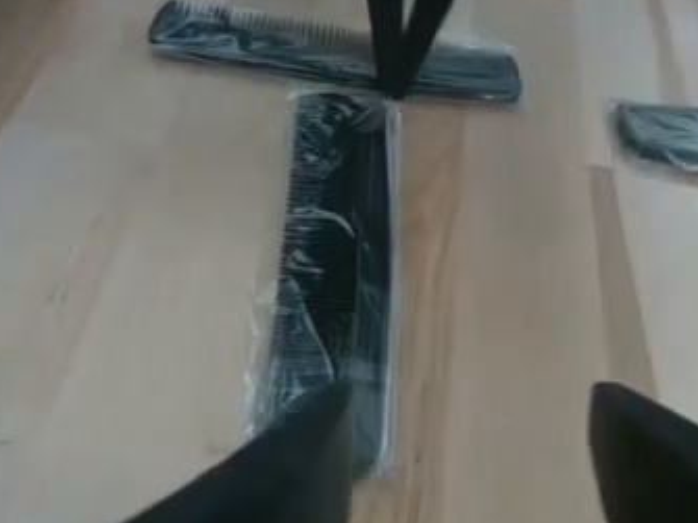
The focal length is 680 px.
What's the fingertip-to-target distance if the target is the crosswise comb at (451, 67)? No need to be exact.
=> 17cm from the fingertips.
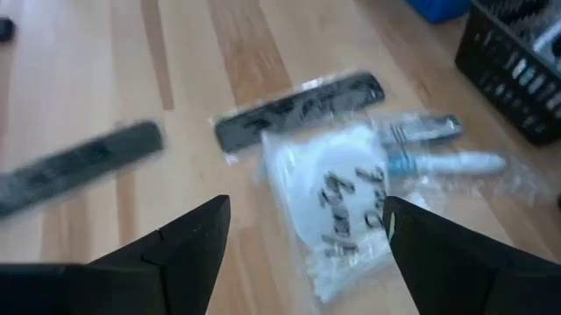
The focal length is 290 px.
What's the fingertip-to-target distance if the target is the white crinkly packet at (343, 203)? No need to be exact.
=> 4cm from the fingertips.
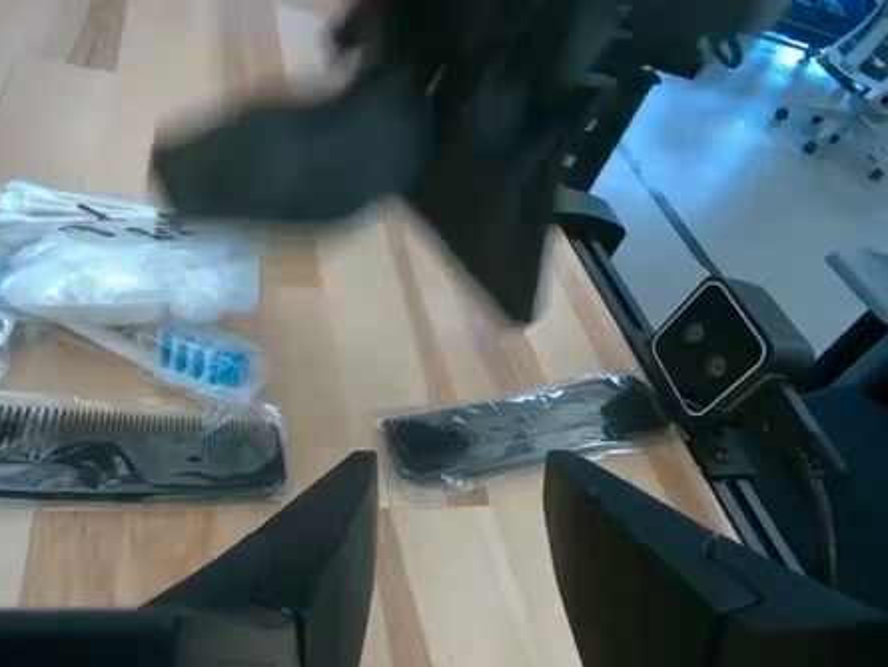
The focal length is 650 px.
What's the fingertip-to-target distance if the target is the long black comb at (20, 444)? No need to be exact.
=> 14cm from the fingertips.
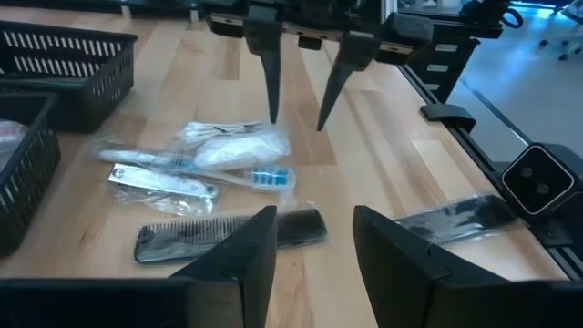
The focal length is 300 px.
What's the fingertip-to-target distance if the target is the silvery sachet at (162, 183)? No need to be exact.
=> 16cm from the fingertips.
